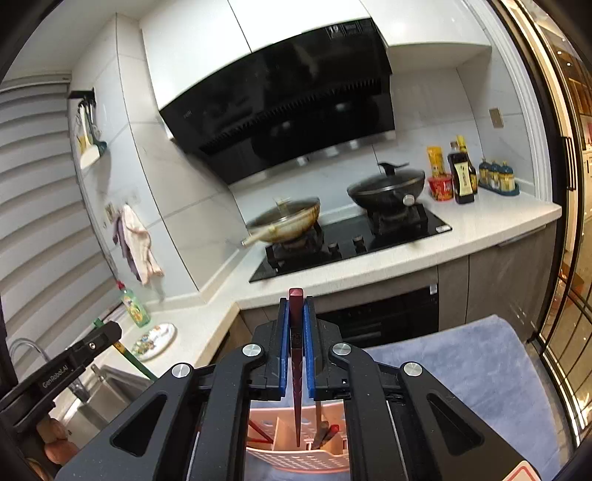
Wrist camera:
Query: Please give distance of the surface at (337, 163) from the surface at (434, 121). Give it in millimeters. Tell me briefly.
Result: Approximately 586 mm.
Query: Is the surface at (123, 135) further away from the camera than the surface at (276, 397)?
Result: yep
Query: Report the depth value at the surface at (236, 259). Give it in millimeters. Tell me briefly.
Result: 1087 mm, roughly.
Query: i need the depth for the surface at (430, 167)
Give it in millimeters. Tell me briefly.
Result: Roughly 993 mm.
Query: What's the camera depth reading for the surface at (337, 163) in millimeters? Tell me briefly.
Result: 1078 mm.
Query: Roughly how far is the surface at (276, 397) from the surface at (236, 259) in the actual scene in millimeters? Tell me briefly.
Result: I get 1061 mm.
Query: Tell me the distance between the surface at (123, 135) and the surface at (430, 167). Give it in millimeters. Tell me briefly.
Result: About 1396 mm apart.
